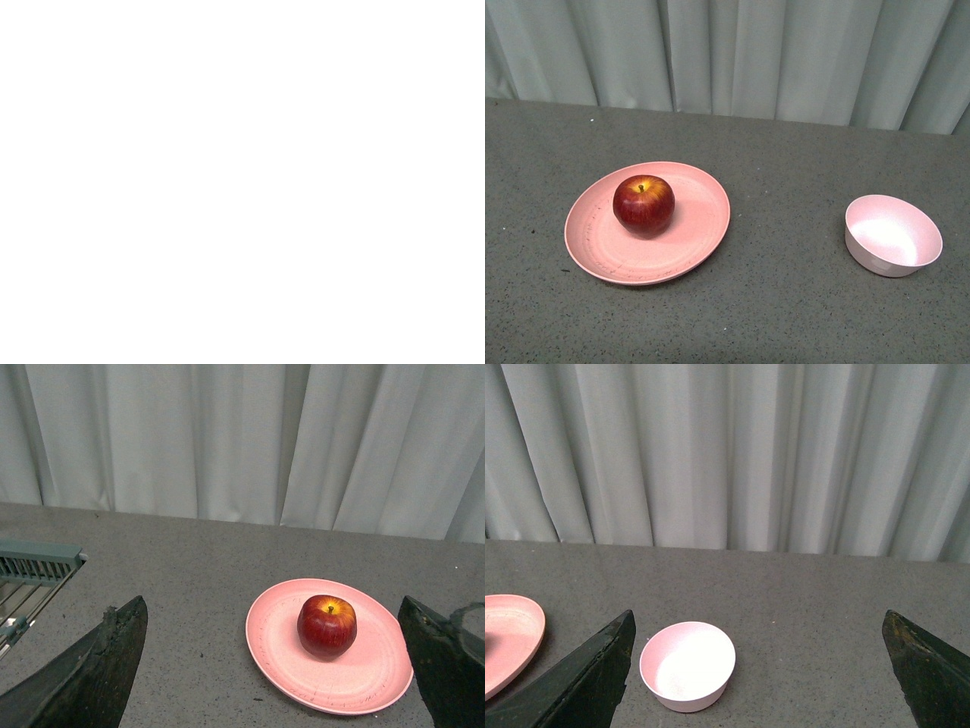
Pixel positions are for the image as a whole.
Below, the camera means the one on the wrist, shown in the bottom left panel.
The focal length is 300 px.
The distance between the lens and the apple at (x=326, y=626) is 14.6 in.
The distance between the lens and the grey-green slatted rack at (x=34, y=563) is 24.1 in.
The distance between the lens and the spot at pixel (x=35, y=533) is 26.2 in.
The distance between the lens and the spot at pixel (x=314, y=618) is 14.9 in.
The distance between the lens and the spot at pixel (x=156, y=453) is 26.4 in.
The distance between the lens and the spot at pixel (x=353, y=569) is 23.6 in.
